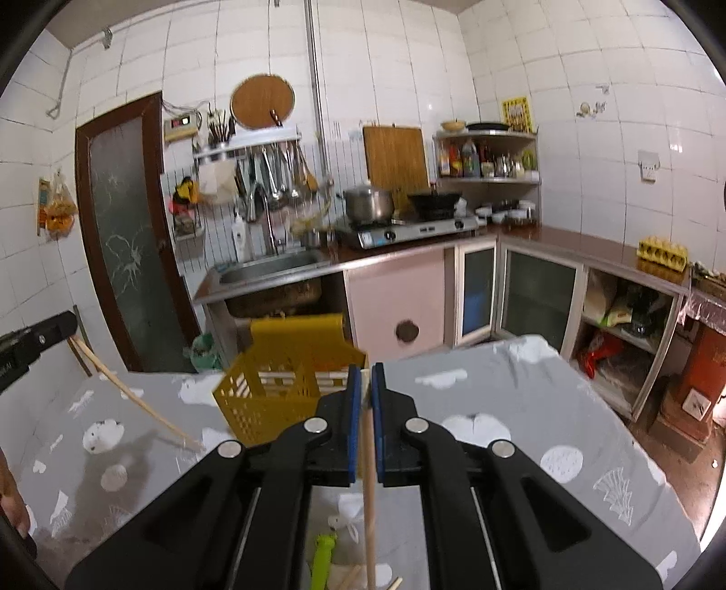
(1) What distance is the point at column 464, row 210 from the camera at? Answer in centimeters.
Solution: The point at column 464, row 210 sits about 163.4 cm away.
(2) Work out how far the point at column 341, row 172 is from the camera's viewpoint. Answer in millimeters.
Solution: It's 1515 mm away.
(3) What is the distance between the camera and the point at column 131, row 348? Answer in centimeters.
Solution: I'd estimate 129.9 cm.
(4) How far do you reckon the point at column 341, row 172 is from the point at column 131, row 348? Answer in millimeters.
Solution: My estimate is 1722 mm.
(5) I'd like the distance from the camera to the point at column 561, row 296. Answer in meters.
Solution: 1.102 m.
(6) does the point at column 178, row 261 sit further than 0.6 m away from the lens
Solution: yes
